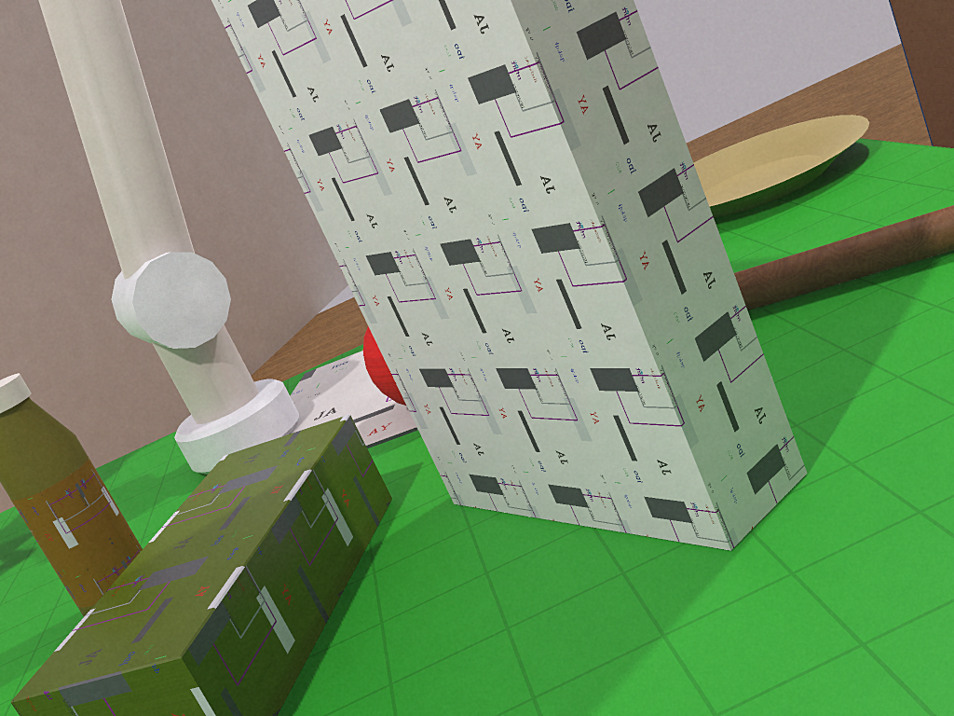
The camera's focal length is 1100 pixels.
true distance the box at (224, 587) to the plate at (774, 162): 27.0 inches
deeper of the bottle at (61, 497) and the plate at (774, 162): the plate
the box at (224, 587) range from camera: 18.6 inches
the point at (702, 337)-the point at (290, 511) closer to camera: the point at (702, 337)
